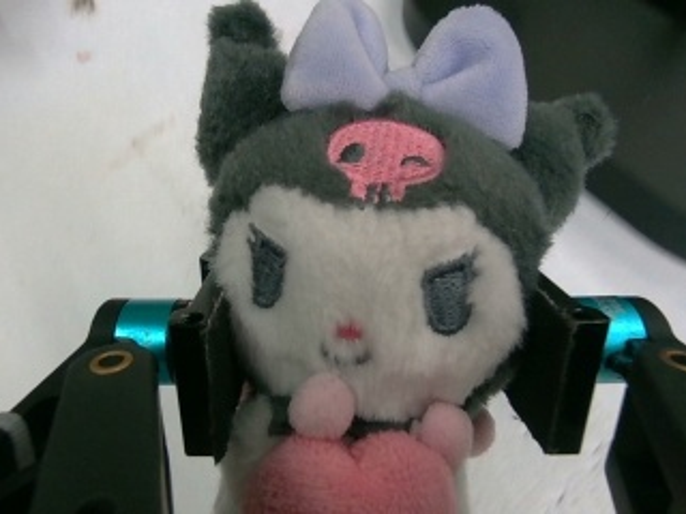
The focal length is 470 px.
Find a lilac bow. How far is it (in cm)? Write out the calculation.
Location: (464, 78)
Edges: (296, 43), (524, 81)
Span in pixels = sqrt((524 - 296)**2 + (81 - 43)**2) = 231 px
True span ~ 3.5 cm
Distance from the camera = focal length * true span / span in pixels = 470 * 3.5 / 231 = 7.1 cm
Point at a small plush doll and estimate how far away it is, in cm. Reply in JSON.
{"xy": [395, 176], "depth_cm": 6.1}
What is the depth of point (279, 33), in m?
0.312
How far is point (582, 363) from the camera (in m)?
0.072
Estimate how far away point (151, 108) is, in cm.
29.8
